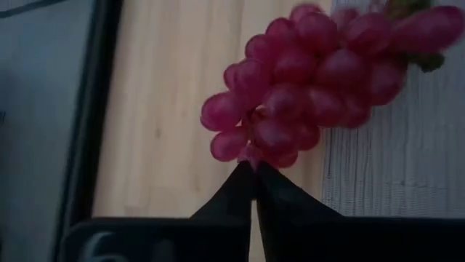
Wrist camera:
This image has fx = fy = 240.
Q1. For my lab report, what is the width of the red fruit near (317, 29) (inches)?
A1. 0.6 inches

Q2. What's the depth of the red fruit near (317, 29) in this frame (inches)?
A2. 4.2 inches

